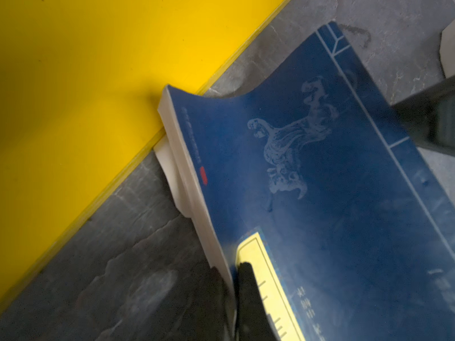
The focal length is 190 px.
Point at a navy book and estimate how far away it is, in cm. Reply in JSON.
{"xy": [312, 194], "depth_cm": 10.5}
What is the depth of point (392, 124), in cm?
8.9
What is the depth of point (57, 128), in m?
0.088
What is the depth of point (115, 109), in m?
0.097
